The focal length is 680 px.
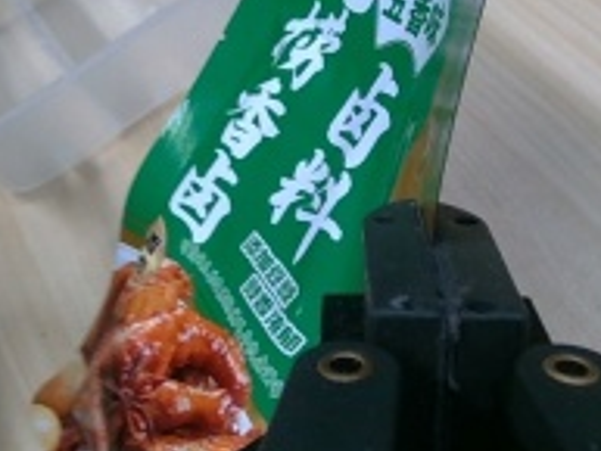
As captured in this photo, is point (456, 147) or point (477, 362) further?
point (456, 147)

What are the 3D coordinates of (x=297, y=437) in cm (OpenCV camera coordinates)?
(0.0, 1.9, 6.1)

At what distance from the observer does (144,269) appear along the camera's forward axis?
212 mm

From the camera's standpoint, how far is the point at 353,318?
89mm

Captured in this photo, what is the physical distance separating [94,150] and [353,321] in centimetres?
25.1

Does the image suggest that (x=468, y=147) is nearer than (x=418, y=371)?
No

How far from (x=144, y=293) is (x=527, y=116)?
0.549 feet

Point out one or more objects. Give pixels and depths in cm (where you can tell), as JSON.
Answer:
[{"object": "green snack pouch", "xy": [316, 125], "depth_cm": 17.3}, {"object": "clear plastic tray", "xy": [1, 20]}]

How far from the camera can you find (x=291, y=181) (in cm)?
17.7

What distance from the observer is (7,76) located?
1.176ft

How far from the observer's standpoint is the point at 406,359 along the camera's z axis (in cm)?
7.7

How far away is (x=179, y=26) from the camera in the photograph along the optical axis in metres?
0.29

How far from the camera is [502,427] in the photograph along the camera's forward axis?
0.247ft

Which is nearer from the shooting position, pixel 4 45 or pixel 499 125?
pixel 499 125

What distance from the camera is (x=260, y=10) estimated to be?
193 mm

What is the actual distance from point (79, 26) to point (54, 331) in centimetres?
17.4

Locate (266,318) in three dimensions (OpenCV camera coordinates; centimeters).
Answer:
(-0.8, 2.4, 17.5)

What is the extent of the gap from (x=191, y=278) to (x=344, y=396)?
137 mm
